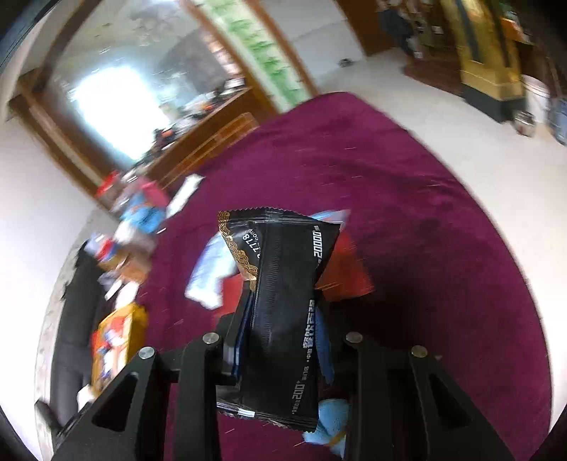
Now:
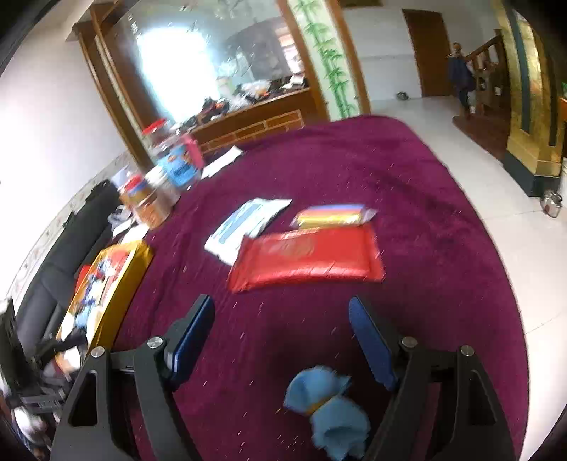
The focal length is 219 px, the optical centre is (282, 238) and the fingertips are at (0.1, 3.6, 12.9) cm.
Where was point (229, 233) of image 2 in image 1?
[206, 275]
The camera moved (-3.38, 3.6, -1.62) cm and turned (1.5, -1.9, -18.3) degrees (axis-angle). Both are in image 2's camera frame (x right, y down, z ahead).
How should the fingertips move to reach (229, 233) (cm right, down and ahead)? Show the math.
Match in image 1: (206, 275)
Lens distortion: too large to triangulate
Depth by eye ≈ 32.4 cm
Right of the camera ≈ -8.1 cm
Down from the camera ≈ -0.8 cm
From the fingertips = (right, down, depth) − fingertips = (-8.1, -0.8, 32.4) − (0.1, 3.6, 12.9) = (-8.2, -4.4, 19.5) cm
Would the fingertips close on that exact spot? no
